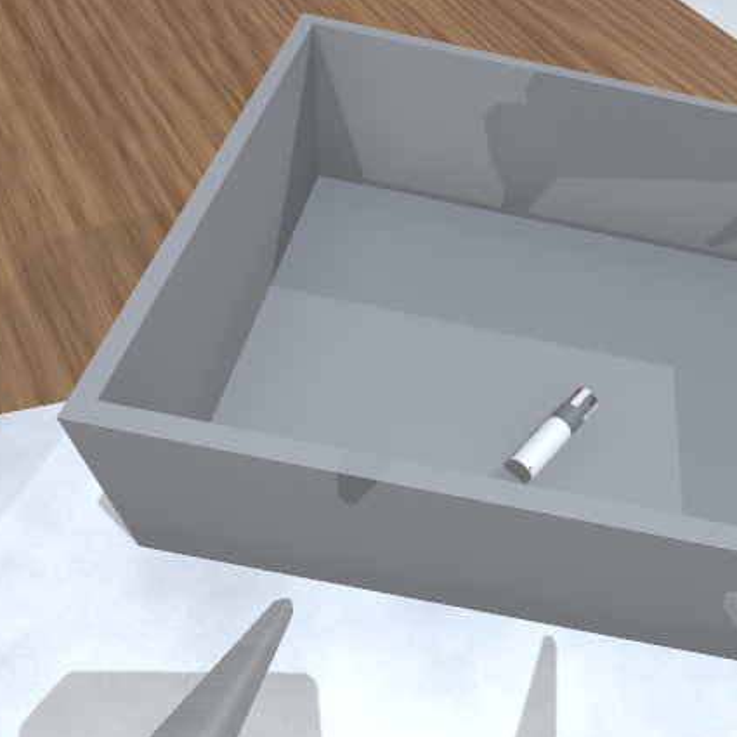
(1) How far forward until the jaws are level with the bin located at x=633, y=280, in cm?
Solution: around 18.5 centimetres
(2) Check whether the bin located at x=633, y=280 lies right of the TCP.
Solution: yep
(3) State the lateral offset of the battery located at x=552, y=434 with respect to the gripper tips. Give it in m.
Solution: 0.024 metres to the right
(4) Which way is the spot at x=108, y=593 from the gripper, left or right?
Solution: left
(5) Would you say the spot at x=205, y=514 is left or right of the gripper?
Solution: left
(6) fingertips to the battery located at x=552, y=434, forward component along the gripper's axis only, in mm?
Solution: around 109 millimetres
